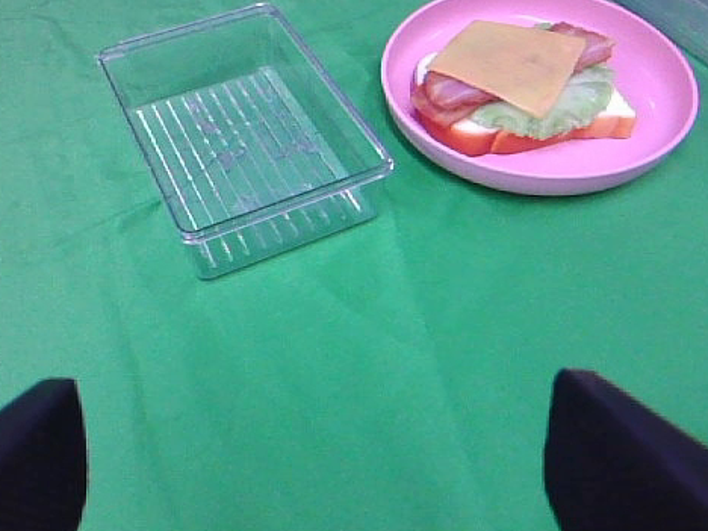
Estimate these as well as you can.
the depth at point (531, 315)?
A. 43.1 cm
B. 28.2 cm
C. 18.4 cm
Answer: A.
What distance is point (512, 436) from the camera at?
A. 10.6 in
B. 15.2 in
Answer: B.
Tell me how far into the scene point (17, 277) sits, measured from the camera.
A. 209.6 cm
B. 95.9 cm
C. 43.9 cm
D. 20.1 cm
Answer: C.
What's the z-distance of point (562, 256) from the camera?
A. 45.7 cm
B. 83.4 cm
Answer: A.
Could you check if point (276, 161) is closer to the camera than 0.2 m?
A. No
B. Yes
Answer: A.
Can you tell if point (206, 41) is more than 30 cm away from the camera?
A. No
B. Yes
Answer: B.
